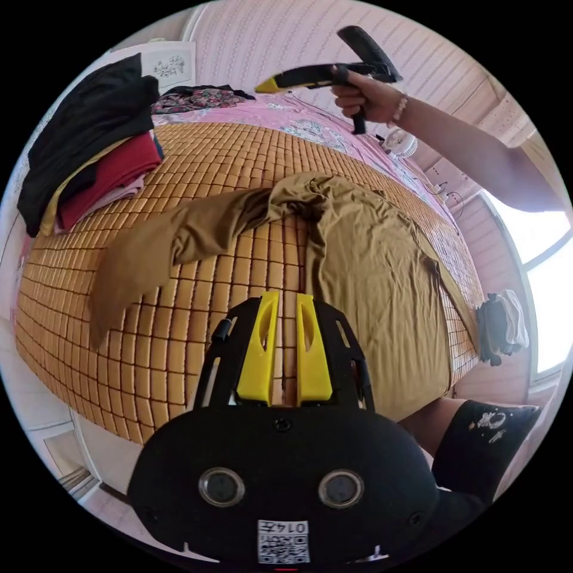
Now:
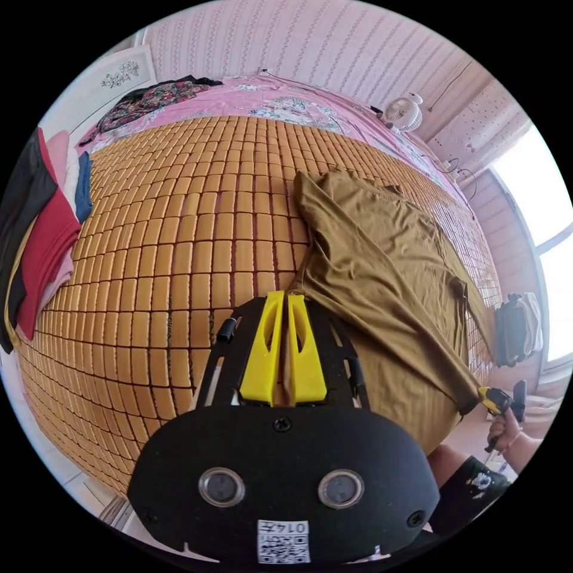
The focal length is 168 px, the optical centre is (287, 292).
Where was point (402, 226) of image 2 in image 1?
[383, 215]
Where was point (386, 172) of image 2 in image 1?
[375, 182]
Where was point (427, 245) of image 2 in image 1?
[403, 231]
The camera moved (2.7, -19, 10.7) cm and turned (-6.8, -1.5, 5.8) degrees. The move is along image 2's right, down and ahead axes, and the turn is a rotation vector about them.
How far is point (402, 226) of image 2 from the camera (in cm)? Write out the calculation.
Match in image 1: (383, 215)
Lens distortion: too large to triangulate
Estimated depth ≈ 33.1 cm
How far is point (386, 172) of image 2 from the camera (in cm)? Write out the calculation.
Match in image 1: (375, 182)
Lens distortion: too large to triangulate
Estimated depth ≈ 40.1 cm
